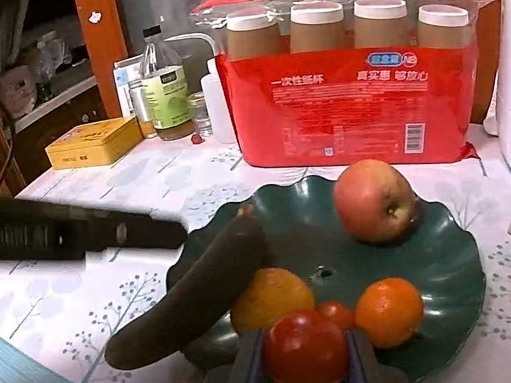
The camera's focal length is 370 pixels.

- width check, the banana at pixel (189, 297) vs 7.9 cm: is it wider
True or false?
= false
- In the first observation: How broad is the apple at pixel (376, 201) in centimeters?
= 6.5
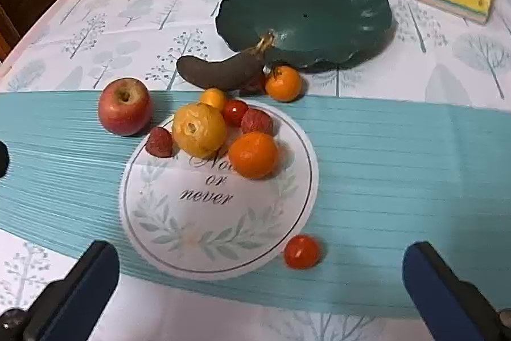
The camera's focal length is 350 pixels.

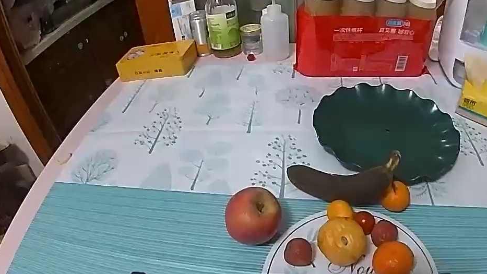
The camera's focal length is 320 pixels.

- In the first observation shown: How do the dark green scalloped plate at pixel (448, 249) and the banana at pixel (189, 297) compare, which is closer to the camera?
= banana
